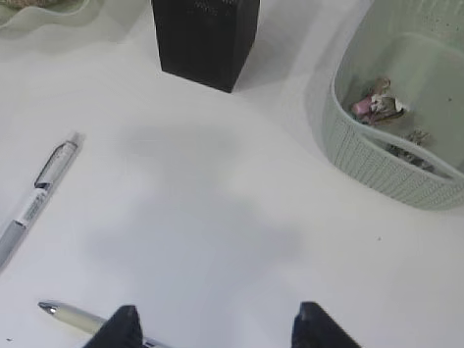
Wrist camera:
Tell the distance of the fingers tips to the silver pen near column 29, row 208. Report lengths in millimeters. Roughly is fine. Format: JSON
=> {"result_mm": 317}
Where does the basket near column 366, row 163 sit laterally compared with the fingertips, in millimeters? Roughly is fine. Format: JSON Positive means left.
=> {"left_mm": -121}
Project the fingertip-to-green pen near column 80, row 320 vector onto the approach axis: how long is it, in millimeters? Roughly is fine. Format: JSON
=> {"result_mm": 204}
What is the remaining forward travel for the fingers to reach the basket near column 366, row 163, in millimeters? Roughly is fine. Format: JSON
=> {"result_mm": 251}
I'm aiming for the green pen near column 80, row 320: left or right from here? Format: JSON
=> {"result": "left"}
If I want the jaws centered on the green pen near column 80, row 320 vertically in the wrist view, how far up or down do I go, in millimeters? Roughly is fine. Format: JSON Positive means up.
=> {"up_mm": -150}
